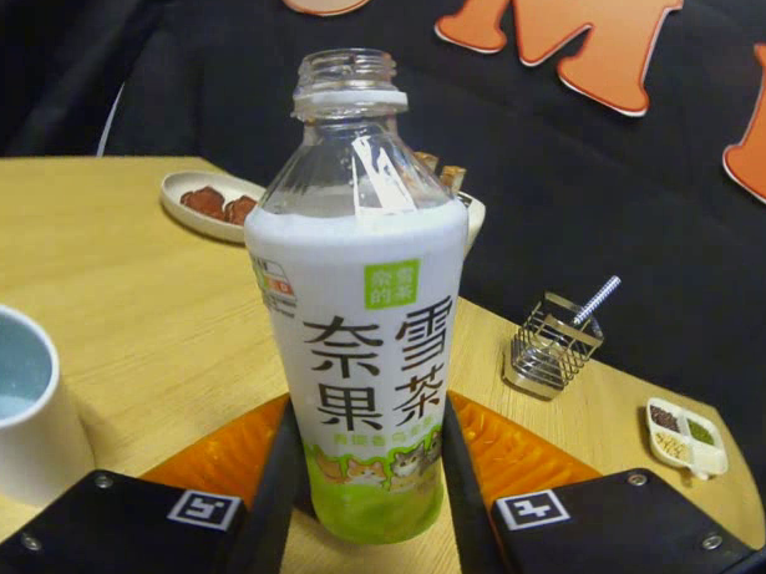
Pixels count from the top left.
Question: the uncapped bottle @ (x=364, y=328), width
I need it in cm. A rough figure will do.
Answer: roughly 5 cm

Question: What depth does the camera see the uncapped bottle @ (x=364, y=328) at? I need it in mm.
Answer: Estimated at 88 mm.

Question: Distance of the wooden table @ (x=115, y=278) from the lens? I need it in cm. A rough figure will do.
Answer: Roughly 28 cm from the viewpoint.

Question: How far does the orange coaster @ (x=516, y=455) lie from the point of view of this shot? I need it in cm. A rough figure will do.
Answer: Depth: 10 cm.

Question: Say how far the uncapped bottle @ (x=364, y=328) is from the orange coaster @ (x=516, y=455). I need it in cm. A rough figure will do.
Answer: Looks like 7 cm.

